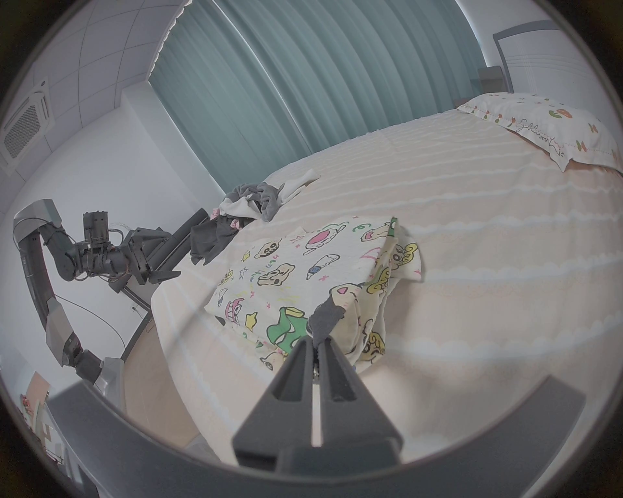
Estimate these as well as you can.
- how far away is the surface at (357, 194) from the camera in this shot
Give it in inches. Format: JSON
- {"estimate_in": 14}
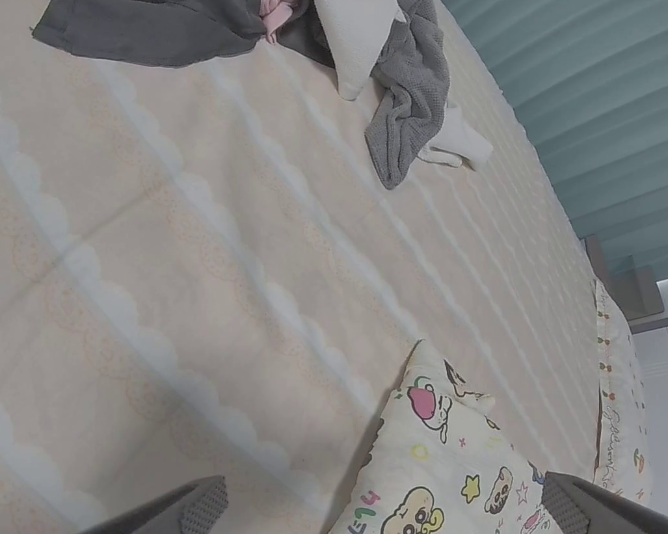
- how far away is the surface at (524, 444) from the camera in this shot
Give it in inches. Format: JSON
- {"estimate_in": 14}
